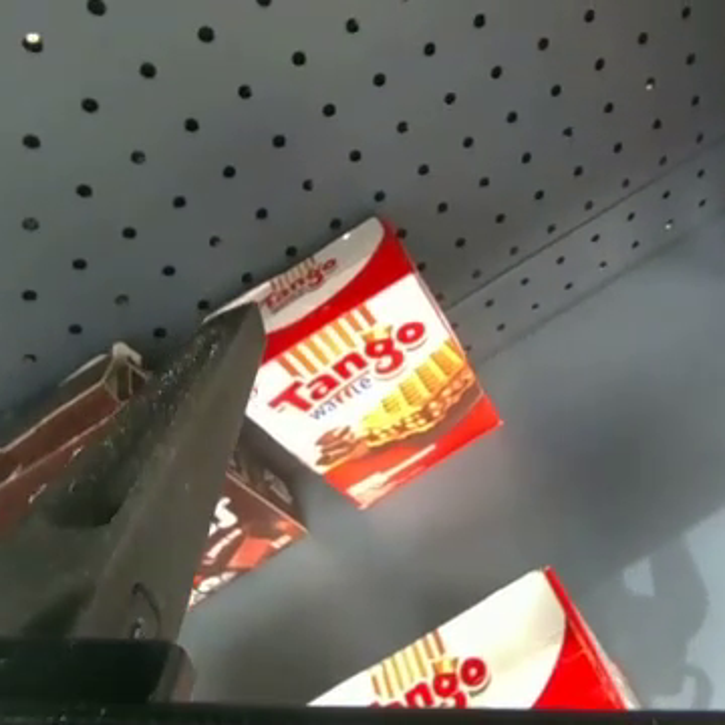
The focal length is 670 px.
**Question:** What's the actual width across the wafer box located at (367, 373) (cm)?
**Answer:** I'd put it at 9.9 cm.

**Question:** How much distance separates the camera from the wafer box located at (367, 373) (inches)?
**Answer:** It's 12.6 in away.

